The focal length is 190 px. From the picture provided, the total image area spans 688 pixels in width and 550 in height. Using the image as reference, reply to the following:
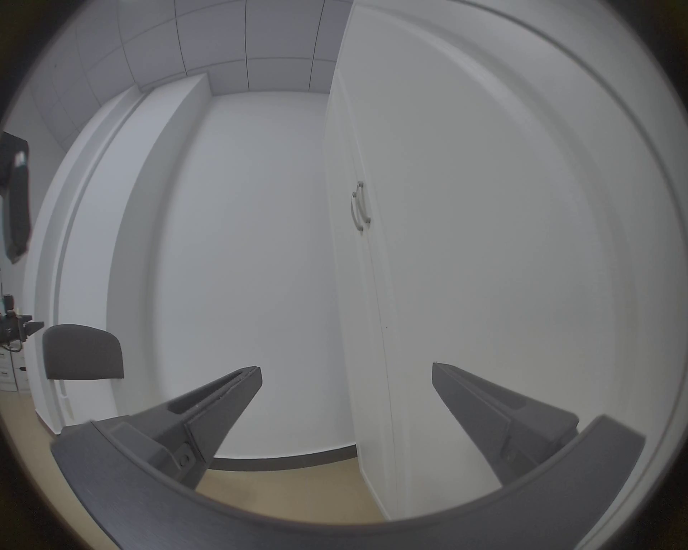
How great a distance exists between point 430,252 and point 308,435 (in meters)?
1.041

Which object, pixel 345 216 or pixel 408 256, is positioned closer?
pixel 408 256

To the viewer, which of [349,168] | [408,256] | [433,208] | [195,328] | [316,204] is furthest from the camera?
[316,204]

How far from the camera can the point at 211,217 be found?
2.928ft

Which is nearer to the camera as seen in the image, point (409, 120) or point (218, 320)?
point (409, 120)

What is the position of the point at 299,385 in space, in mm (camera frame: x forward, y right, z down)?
(816, -222, 535)

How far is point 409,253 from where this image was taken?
25.9cm

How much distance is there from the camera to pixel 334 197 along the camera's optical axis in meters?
0.688

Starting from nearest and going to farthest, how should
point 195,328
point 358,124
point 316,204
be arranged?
point 358,124, point 195,328, point 316,204

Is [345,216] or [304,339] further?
[304,339]

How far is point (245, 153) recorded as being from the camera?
40.79 inches

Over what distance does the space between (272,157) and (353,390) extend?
4.566 ft

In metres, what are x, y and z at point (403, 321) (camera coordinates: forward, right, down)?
(0.284, 0.093, 0.073)

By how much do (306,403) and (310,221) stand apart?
3.169ft

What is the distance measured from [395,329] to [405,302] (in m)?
0.060

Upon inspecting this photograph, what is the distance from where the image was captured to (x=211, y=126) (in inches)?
40.40

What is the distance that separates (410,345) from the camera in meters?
0.265

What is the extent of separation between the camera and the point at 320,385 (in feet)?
2.750

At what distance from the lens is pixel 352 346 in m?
0.576

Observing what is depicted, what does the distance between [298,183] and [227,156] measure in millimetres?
571

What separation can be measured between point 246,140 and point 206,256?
90.5 cm

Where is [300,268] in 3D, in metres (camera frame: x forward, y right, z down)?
(0.953, -0.235, -0.040)

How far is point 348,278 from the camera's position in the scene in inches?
22.61
